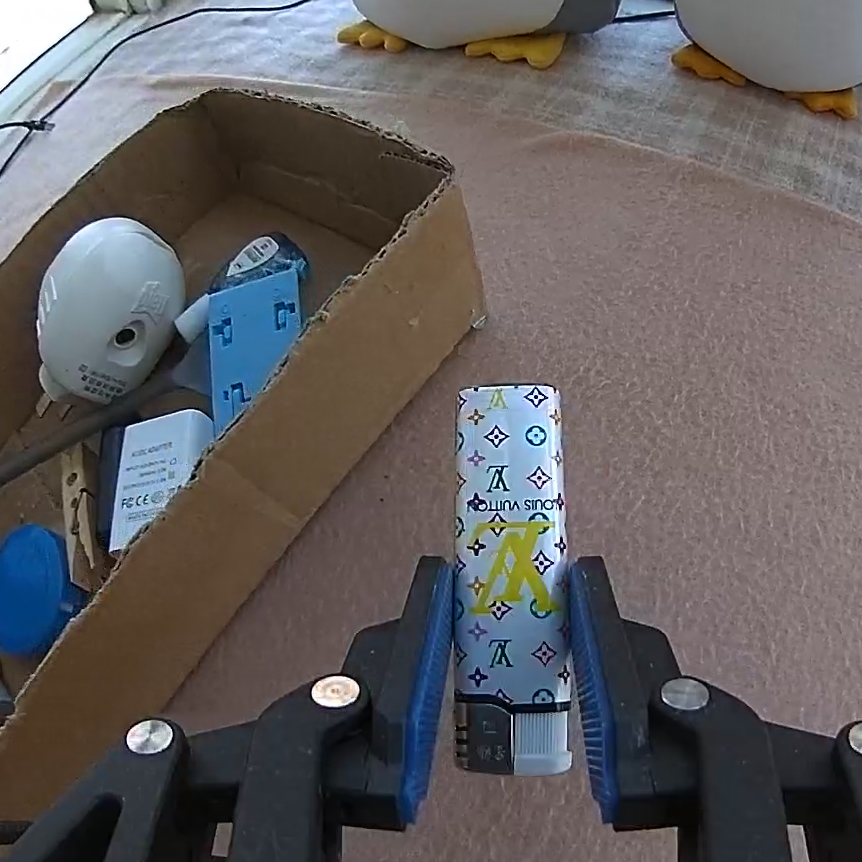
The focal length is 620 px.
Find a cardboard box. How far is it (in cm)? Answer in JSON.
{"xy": [219, 170], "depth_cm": 25.7}
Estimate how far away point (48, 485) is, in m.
0.20
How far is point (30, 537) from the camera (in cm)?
17.3
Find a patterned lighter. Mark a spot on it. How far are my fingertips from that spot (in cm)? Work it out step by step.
Where the fingertips would meet: pixel (513, 586), depth ~ 12.9 cm
Patterned lighter: pixel (514, 653), depth ~ 10.6 cm
Ahead = object depth - fingertip depth = 10.6 - 12.9 = -2.3 cm
Right of the fingertips ~ 0.0 cm
Down from the fingertips ~ 0.6 cm
Total distance = sqrt(ahead**2 + right**2 + down**2) = sqrt((-2.3)**2 + 0.0**2 + 0.6**2) = 2.4 cm
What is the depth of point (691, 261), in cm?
22.4
